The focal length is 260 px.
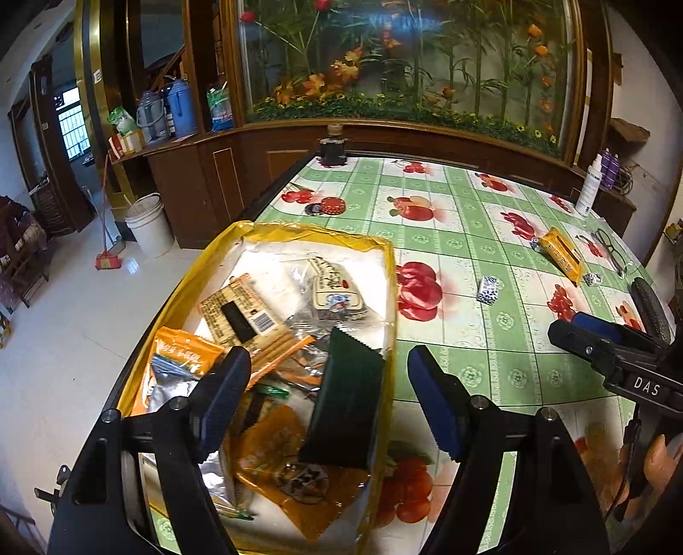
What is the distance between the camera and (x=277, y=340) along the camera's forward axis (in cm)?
18.2

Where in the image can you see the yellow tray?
[386,273]

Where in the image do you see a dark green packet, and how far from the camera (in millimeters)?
[347,404], 157 millimeters

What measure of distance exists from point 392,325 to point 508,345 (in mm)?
131

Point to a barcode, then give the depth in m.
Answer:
(264,322), 0.195 m

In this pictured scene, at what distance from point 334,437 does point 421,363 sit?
8.6 centimetres

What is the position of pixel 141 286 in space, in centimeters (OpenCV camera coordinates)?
(-120.6, 4.3, 138.2)

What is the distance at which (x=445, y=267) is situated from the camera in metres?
0.295

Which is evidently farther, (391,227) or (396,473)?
(391,227)

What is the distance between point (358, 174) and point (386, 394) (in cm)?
44.9

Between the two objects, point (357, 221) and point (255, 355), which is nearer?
point (255, 355)

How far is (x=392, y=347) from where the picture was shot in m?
0.190

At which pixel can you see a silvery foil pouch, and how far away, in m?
(170, 384), 0.133 m

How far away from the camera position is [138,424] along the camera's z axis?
61 millimetres

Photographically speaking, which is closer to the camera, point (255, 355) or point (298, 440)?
point (298, 440)

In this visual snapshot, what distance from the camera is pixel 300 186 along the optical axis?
18.35 inches

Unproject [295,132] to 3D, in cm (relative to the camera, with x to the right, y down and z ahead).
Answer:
(-16.2, -72.2, 114.2)

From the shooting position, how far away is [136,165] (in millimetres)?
1366

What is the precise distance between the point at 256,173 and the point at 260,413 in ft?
4.595

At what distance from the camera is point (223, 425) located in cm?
7.6

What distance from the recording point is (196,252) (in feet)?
5.188
